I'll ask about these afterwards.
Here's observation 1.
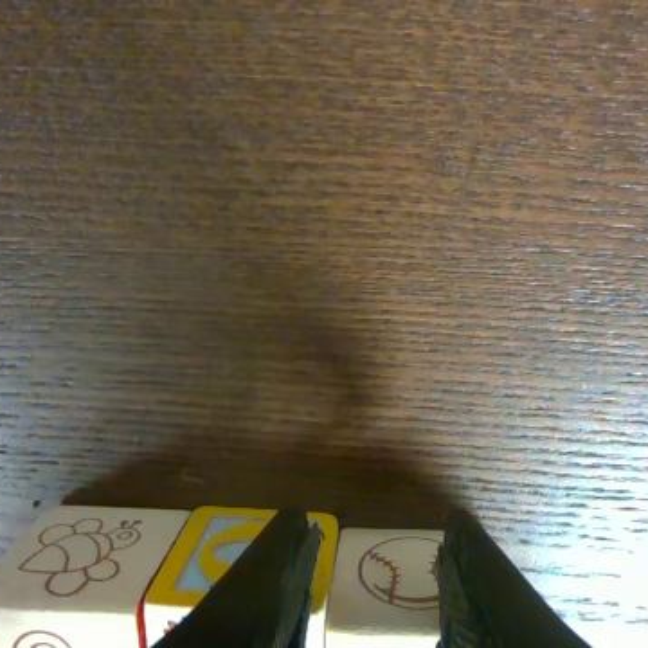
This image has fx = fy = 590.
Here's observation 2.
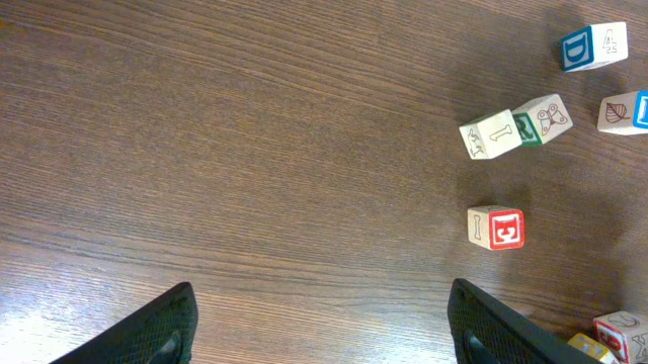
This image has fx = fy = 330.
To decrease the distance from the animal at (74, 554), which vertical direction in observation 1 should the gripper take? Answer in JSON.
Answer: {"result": "down"}
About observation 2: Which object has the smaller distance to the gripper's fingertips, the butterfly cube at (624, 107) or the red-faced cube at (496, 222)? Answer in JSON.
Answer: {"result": "red-faced cube"}
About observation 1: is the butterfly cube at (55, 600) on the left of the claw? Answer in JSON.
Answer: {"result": true}
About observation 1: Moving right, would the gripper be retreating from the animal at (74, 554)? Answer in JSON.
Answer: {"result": true}
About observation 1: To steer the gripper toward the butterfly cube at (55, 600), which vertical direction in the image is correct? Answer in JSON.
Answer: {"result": "down"}
